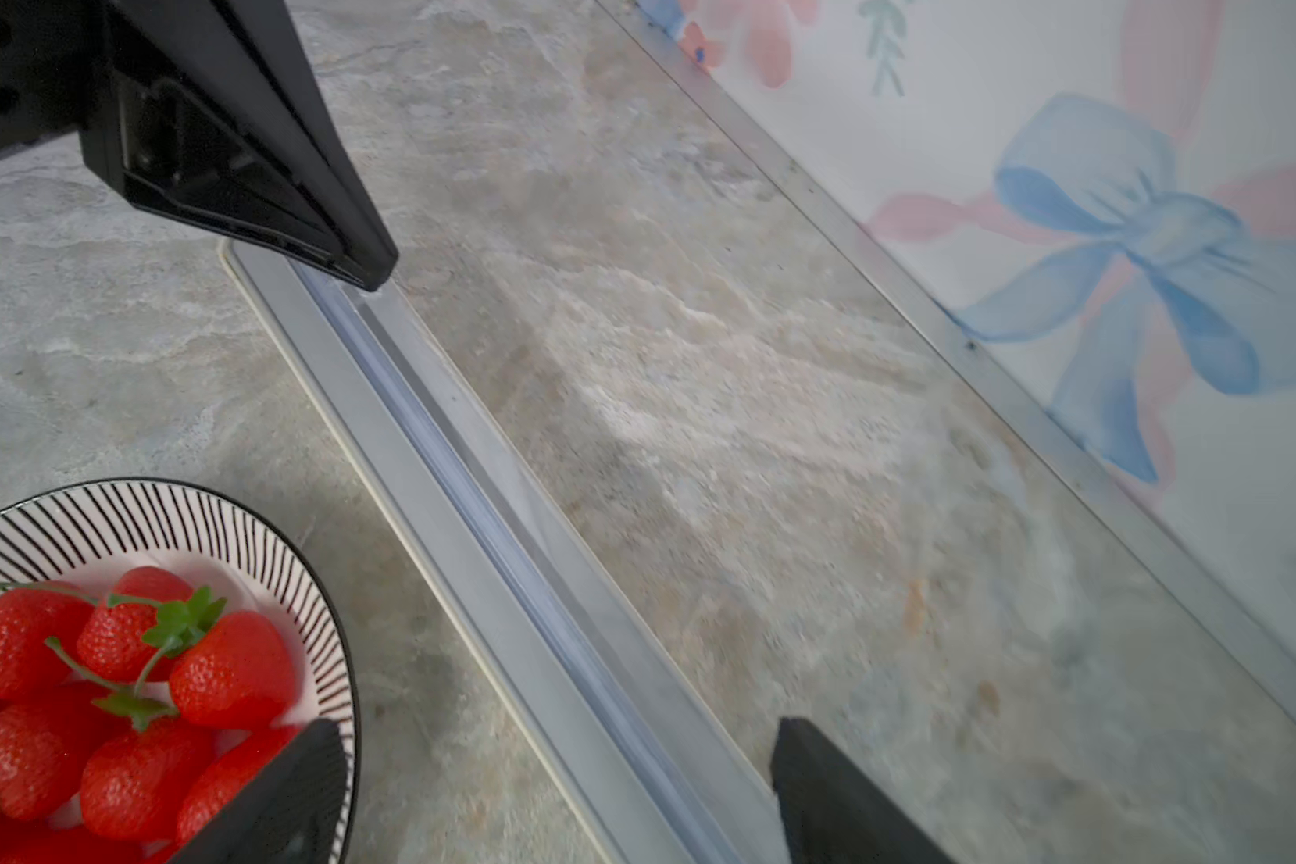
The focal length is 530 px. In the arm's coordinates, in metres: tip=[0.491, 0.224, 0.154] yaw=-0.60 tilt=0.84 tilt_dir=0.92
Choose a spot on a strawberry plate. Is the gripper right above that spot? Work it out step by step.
Strawberry plate: pixel (83, 533)
Spot straight below the gripper: (559, 713)
Offset right in the picture ≈ -0.195 m
Offset up in the picture ≈ 0.059 m
Picture right, in the arm's axes = (cos(yaw), sin(yaw)) = (cos(-0.60), sin(-0.60)) = (0.825, -0.565)
Picture up, in the arm's axes = (-sin(yaw), cos(yaw)) = (0.565, 0.825)
Move = offset right * picture right + offset up * picture up = -0.195 * (0.825, -0.565) + 0.059 * (0.565, 0.825) = (-0.128, 0.159) m
Goal = tip + move = (0.491, 0.224) + (-0.128, 0.159) = (0.363, 0.383) m
Distance to move = sqrt((-0.128)^2 + 0.159^2) = 0.204 m
Lined up (within 0.02 m)? 0.204 >= 0.02, so no
